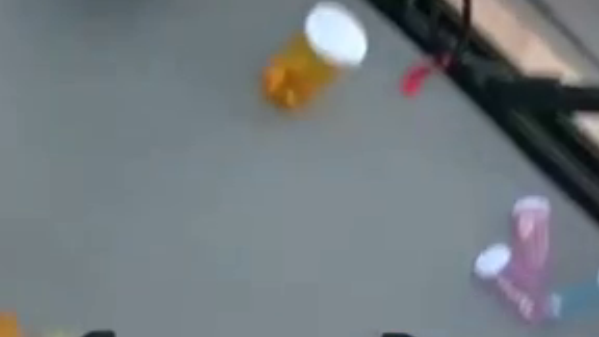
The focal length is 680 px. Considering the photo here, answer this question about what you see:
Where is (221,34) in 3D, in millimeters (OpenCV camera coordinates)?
(-57, -95, 489)

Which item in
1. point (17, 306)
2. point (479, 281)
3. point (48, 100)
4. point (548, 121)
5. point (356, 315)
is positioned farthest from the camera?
point (548, 121)

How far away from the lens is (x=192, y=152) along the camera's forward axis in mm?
425

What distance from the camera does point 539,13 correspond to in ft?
9.121

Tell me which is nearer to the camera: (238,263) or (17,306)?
(17,306)

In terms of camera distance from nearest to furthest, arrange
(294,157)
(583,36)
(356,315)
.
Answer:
(356,315) → (294,157) → (583,36)

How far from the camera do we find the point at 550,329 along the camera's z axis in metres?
0.545

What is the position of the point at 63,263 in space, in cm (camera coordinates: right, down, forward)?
(-12.5, 4.9, 33.9)

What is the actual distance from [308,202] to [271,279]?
0.230 ft

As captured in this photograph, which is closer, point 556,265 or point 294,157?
point 294,157

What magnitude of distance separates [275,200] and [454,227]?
162mm

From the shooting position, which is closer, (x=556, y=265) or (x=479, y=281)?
(x=479, y=281)

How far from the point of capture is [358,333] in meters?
0.433

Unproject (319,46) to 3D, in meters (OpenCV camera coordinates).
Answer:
(0.010, -0.077, 0.449)

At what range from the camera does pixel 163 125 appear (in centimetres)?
42.1

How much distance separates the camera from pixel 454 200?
1.805 ft

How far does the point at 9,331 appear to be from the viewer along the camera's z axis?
0.935 ft

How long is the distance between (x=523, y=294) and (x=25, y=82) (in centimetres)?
39.2

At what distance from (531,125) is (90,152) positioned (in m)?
0.406

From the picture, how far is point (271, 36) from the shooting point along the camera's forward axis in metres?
0.519

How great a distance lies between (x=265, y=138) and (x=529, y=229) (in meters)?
0.241

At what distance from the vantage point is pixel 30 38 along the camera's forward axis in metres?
0.394

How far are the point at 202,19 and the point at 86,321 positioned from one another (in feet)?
0.796
